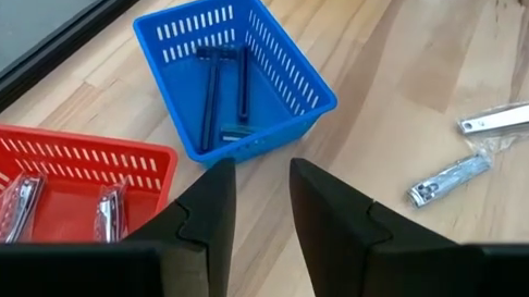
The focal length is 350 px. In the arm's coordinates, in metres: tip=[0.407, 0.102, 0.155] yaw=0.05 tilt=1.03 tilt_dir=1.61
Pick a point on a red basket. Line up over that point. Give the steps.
Red basket: pixel (69, 207)
Where the gripper would land: (246, 295)
Gap right in the picture ≈ -0.133 m
Gap up in the picture ≈ 0.060 m
Picture right, in the arm's axes = (cos(yaw), sin(yaw)) = (cos(0.05), sin(0.05)) = (0.999, 0.050)
Picture up, in the arm's axes = (-sin(yaw), cos(yaw)) = (-0.050, 0.999)
Move = gap right · picture right + gap up · picture up = -0.133 · (0.999, 0.050) + 0.060 · (-0.050, 0.999) = (-0.136, 0.053) m
New position = tip + move = (0.407, 0.102) + (-0.136, 0.053) = (0.271, 0.155) m
Distance to move = √((-0.136)² + 0.053²) = 0.146 m
Lined up to begin with (within 0.02 m)? 0.146 ≥ 0.02, so no
